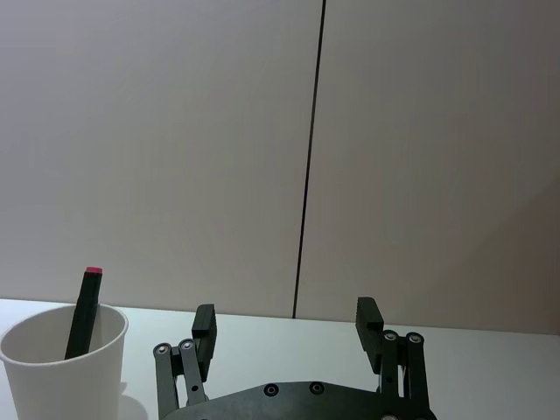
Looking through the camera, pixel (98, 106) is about 457 mm away.
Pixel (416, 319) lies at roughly 529 mm from the camera.
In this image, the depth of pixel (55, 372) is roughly 236 mm.
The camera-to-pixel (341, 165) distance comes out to 476 mm.
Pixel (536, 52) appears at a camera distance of 433 mm.
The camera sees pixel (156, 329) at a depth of 471 mm.
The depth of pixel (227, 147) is 471 mm.
